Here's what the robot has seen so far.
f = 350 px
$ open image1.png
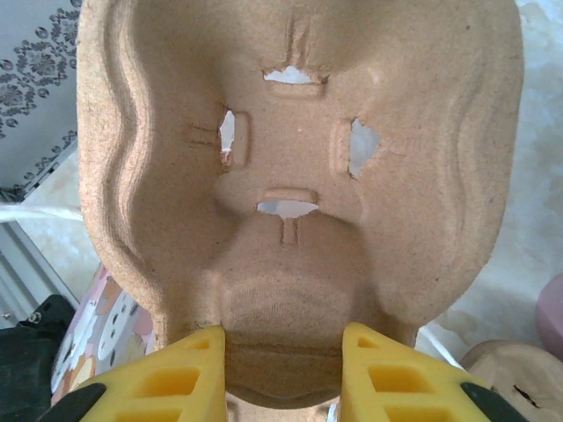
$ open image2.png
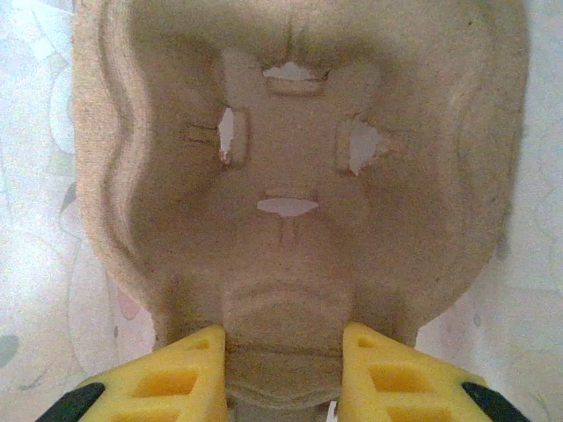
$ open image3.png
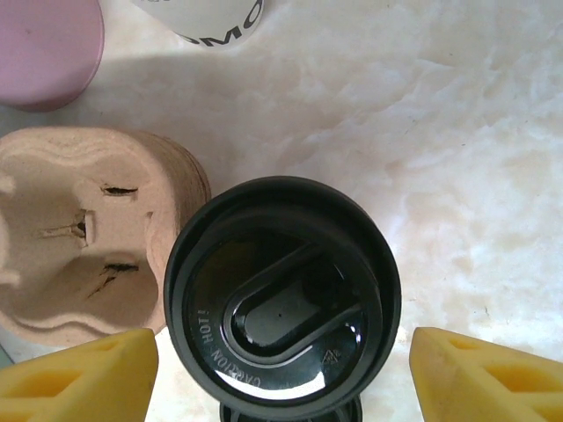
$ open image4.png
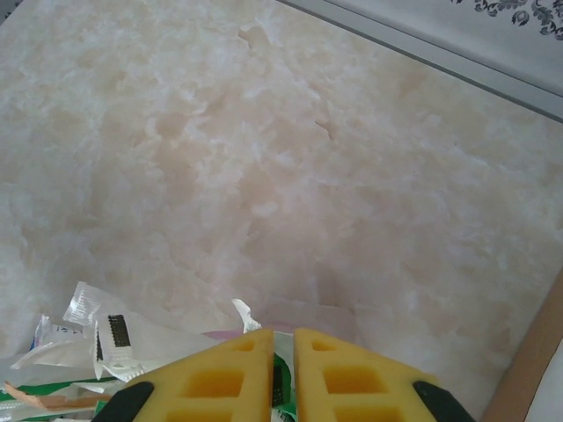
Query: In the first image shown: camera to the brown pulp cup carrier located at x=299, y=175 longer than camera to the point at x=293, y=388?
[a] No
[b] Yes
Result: [b]
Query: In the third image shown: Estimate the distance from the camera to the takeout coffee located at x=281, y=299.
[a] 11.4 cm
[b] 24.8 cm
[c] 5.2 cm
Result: [a]
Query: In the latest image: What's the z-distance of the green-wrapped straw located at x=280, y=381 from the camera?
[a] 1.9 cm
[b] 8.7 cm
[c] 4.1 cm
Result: [b]
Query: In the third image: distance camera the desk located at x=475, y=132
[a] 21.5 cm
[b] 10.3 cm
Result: [a]
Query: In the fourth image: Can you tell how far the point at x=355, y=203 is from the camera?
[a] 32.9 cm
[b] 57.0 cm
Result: [a]
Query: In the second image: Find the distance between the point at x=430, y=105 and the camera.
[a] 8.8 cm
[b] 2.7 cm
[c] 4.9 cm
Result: [a]
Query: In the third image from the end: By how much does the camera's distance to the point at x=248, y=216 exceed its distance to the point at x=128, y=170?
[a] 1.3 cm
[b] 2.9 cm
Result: [b]
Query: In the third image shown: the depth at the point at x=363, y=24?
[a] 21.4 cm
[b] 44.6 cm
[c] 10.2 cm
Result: [a]
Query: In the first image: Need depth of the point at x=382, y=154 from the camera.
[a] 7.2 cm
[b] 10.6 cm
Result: [b]
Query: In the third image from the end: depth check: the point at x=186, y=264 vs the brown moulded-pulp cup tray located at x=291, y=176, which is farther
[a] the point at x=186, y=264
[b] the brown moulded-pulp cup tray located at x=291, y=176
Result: [b]
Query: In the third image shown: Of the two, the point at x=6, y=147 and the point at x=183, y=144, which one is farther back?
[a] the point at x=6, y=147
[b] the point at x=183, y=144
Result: [b]
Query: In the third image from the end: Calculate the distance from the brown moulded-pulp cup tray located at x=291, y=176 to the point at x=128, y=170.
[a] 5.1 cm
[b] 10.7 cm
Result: [a]
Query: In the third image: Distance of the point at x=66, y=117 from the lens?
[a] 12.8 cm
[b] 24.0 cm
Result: [b]
